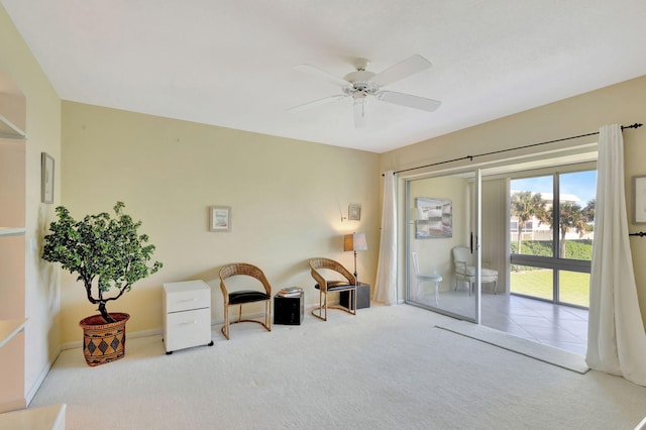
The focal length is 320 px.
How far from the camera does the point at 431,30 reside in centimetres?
220

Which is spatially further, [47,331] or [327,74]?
[47,331]

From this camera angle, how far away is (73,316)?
353cm

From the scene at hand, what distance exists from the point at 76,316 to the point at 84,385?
3.75 feet

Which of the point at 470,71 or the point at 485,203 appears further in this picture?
the point at 485,203

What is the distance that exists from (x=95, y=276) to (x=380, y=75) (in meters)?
3.39

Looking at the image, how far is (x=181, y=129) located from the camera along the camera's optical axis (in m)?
4.11

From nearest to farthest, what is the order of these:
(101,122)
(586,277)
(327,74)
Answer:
(327,74) → (101,122) → (586,277)

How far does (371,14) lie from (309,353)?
10.2 ft

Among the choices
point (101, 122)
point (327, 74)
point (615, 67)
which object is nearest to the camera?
point (327, 74)

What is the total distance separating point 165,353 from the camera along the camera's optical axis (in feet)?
11.1

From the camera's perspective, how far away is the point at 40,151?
109 inches

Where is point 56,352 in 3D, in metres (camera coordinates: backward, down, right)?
(-3.24, 1.40, -2.72)

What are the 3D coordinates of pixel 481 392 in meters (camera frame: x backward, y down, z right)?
(-2.62, 1.46, 1.31)

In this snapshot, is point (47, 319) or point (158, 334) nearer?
point (47, 319)

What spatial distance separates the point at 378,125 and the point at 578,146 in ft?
7.25

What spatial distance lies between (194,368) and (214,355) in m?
0.31

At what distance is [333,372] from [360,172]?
362cm

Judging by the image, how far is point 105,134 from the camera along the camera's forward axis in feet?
12.0

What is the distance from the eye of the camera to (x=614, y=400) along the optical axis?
8.24ft

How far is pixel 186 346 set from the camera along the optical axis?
11.3 feet

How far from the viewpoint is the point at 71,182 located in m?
3.51

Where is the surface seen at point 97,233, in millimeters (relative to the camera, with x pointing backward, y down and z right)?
(-3010, 177, -2137)
